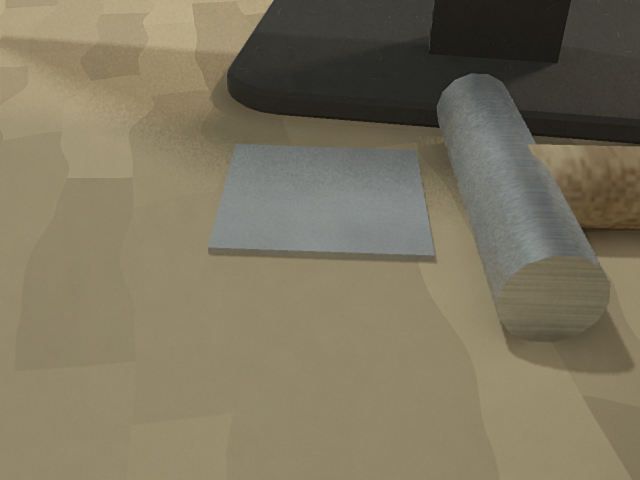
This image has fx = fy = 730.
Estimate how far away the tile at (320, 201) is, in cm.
22.9
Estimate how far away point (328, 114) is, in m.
0.283
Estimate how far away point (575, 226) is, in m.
0.181
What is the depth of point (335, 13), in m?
0.364
